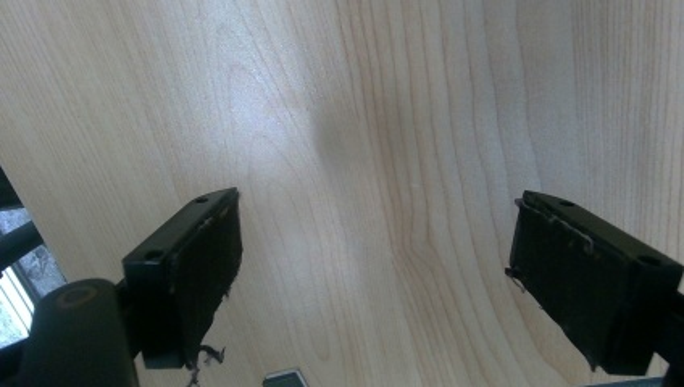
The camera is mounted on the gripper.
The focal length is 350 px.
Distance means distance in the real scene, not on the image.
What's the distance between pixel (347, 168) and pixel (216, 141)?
5.9 centimetres.

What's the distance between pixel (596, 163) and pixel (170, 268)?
16.4 centimetres.

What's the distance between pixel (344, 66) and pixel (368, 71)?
1.0 centimetres.

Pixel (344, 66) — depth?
14.1 centimetres.

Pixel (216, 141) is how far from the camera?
15.5 centimetres.

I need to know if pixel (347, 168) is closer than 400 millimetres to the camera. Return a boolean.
True

